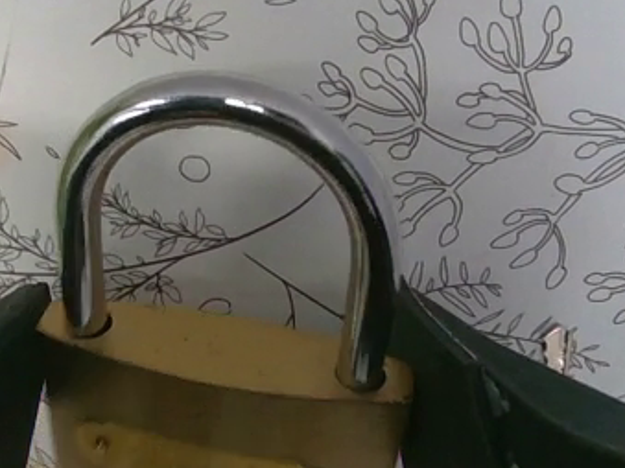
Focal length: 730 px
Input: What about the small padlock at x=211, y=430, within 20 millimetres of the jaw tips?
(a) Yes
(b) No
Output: b
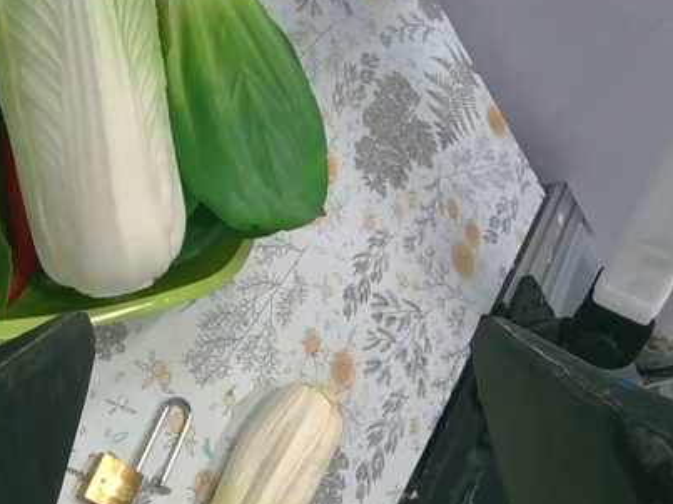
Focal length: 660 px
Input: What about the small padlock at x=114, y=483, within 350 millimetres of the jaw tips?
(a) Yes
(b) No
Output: a
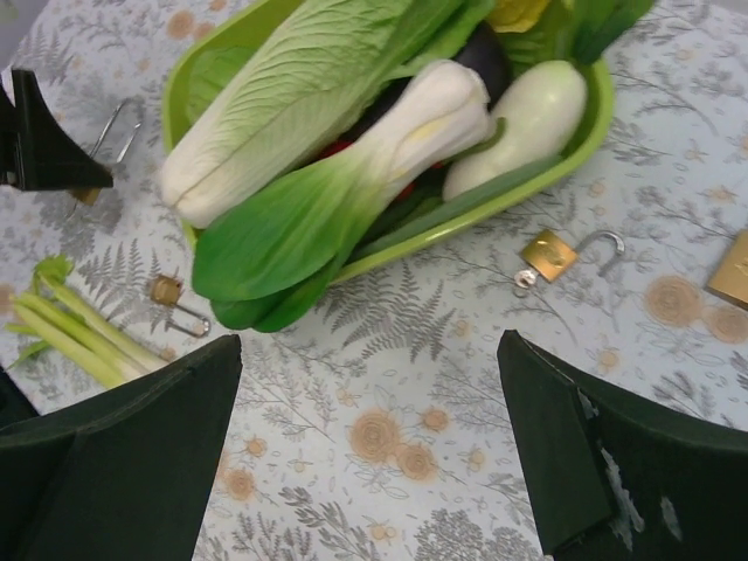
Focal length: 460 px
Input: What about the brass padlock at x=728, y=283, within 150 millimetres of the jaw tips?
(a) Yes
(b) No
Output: b
